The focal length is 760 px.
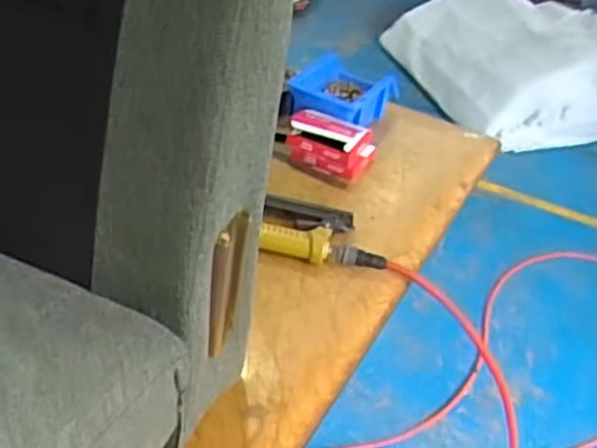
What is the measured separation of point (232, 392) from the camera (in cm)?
80.1

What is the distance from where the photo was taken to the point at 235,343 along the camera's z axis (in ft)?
2.49

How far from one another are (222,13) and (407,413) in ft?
5.26

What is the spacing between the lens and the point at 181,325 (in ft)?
2.04

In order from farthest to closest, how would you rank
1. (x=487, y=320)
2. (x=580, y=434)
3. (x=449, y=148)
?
(x=487, y=320) > (x=580, y=434) > (x=449, y=148)

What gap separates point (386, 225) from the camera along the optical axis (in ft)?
3.51

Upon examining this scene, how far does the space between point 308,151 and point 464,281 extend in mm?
1267

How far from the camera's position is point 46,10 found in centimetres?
99.5

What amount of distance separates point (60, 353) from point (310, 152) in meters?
0.69

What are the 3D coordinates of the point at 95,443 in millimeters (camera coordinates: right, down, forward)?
(-141, 152, 524)

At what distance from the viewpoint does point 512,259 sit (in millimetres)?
2454

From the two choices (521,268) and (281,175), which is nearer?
(281,175)

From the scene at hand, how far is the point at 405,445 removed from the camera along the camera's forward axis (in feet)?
6.04

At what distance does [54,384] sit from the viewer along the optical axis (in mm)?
513

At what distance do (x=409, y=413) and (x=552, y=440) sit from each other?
0.34 meters

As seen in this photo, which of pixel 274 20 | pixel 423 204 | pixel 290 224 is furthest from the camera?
pixel 423 204

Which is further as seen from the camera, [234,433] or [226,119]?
[234,433]

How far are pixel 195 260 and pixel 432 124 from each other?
776mm

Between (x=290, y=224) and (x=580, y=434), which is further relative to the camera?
(x=580, y=434)

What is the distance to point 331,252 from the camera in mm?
976

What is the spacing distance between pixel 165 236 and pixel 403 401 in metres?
1.50

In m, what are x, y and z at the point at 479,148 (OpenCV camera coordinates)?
(0.298, -0.124, 1.270)

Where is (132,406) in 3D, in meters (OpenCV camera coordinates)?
(-0.124, 0.136, 0.564)
